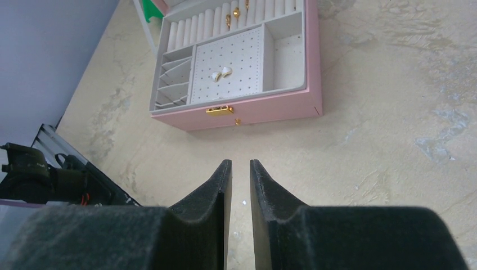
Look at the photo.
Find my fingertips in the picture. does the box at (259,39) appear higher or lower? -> higher
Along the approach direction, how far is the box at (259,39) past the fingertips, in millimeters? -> 202 millimeters
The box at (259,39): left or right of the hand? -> right
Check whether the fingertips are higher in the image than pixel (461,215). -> yes
